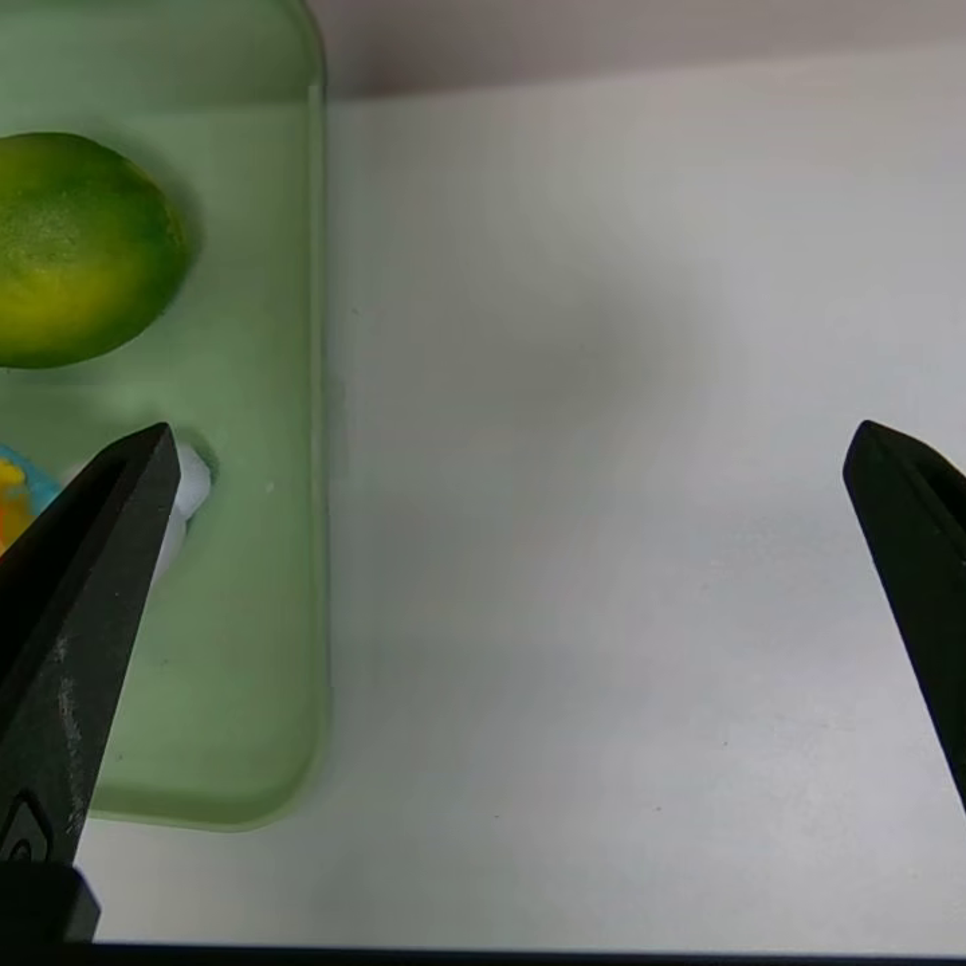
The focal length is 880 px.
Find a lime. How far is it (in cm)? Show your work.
Pixel: (32, 248)
Endpoints: (14, 136), (52, 368)
Size in pixels = √((52 − 14)² + (368 − 136)²) = 235 px
True size ≈ 6.3 cm
Distance = focal length × true size / size in pixels = 880 × 6.3 / 235 = 23.6 cm
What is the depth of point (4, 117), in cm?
29.9
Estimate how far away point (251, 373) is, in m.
0.282
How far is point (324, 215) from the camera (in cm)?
27.7
